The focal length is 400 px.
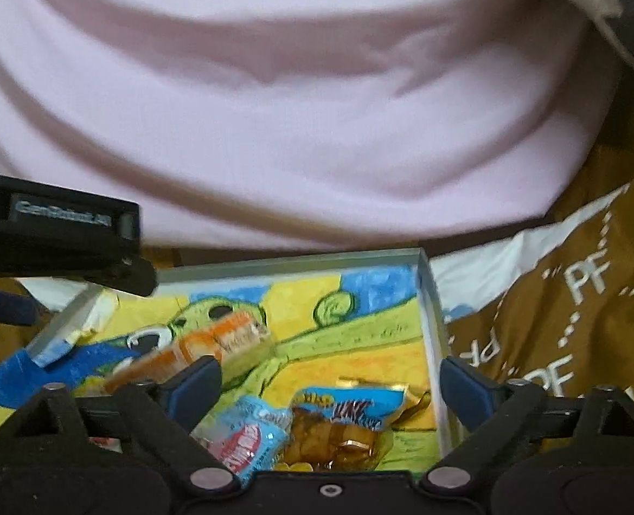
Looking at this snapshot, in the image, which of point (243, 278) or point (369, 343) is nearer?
point (369, 343)

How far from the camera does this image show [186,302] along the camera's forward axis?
395 mm

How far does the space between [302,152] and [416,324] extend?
0.195 metres

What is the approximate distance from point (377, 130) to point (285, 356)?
0.233m

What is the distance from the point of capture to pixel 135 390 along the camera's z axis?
8.7 cm

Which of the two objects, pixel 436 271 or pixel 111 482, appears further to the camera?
pixel 436 271

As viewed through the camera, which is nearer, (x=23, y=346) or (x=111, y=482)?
(x=111, y=482)

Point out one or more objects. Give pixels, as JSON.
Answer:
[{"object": "orange bar", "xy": [202, 351]}]

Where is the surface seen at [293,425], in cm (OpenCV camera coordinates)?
(-1.3, 9.3, 21.1)

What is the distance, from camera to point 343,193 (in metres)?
0.373

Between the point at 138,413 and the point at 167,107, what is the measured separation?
1.273 feet

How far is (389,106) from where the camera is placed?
0.394 meters

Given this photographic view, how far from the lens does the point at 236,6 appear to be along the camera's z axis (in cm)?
35.9

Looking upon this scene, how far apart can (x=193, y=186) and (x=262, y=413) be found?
0.224m

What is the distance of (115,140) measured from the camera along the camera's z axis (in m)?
0.358

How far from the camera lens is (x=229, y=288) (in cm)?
39.5

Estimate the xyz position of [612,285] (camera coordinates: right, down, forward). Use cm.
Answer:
(18.5, 1.7, 20.5)

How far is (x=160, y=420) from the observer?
0.074 meters
